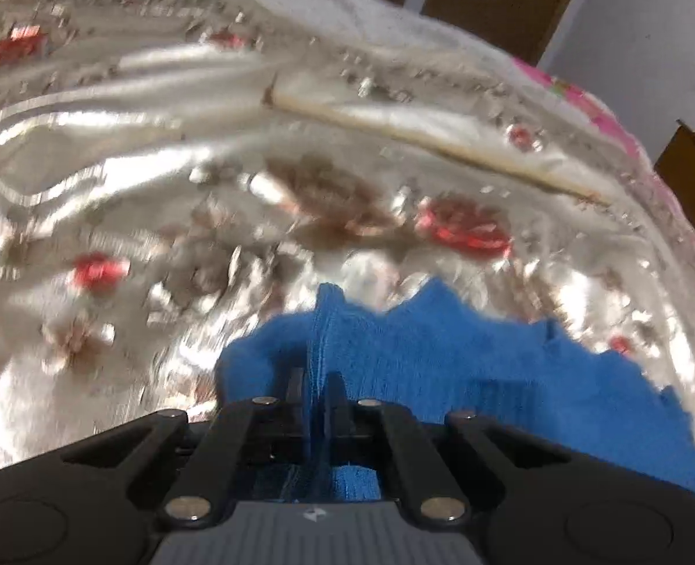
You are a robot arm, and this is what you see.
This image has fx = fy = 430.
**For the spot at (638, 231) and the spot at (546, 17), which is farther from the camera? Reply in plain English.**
The spot at (546, 17) is further.

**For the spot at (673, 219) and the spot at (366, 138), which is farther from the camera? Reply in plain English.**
The spot at (673, 219) is further.

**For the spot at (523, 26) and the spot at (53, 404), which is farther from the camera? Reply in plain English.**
The spot at (523, 26) is further.

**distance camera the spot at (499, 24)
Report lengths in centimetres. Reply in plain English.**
231.6 cm.

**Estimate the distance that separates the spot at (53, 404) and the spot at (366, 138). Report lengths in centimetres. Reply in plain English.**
~34.8 cm

